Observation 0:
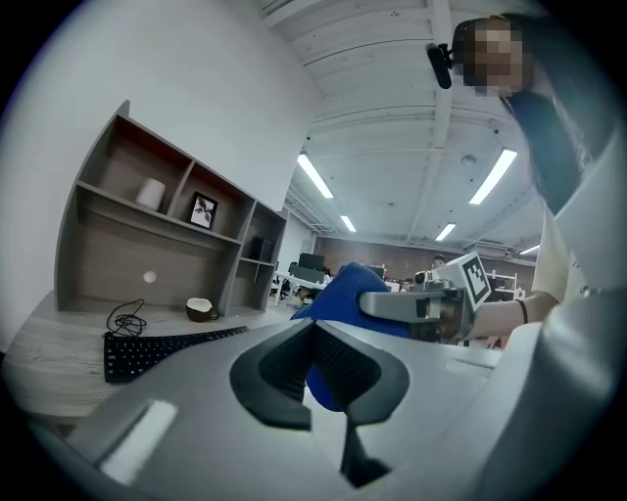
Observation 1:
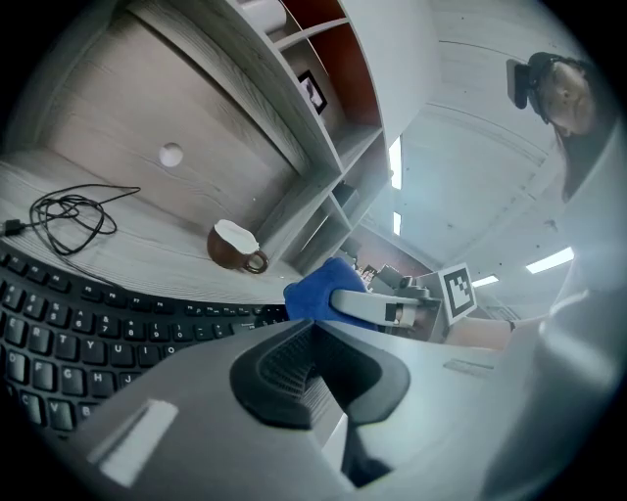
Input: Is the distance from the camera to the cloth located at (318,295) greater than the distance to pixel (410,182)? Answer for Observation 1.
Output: no
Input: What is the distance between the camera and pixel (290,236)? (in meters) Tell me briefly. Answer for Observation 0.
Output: Maybe 4.81 metres.
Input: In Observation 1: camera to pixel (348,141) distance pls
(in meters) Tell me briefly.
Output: I'd say 0.39 metres.
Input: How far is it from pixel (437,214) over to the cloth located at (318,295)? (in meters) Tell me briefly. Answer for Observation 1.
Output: Approximately 3.66 metres.
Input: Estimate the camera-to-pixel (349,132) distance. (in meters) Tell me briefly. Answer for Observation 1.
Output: Looks like 0.40 metres.
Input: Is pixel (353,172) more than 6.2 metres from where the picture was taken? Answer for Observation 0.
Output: no
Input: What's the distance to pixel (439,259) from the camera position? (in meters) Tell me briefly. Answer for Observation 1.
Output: That's 3.83 metres.
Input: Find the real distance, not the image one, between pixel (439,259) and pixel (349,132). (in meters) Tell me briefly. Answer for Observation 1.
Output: Roughly 5.24 metres in a straight line.
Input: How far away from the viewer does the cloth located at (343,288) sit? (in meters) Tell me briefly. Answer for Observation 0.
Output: I'd estimate 0.16 metres.
